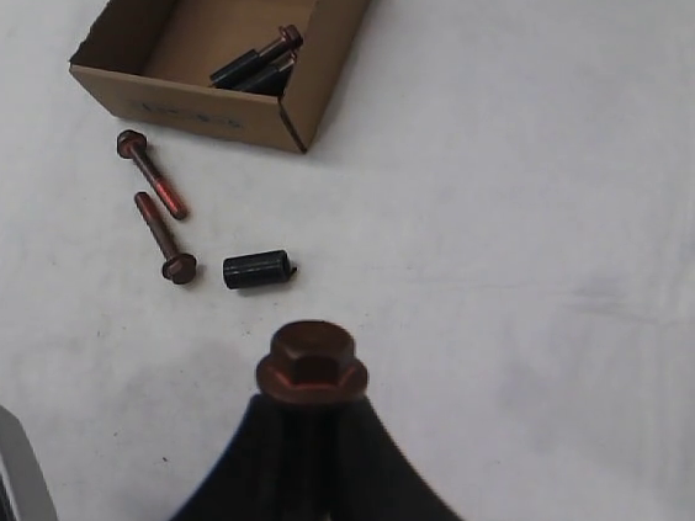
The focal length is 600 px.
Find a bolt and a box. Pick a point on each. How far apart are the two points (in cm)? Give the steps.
Bolt: at (132, 144), depth ≈ 38.8 cm
Box: at (150, 52), depth ≈ 42.5 cm
Offset in the image plane ≈ 7.1 cm
Depth offset = 42.5 − 38.8 = 3.7 cm
Straight-line distance = √(offset in the image plane² + depth offset²) = √(7.1² + 3.7²) = 8.0 cm
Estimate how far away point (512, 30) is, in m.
0.356
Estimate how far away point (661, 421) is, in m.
0.262
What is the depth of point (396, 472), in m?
0.082
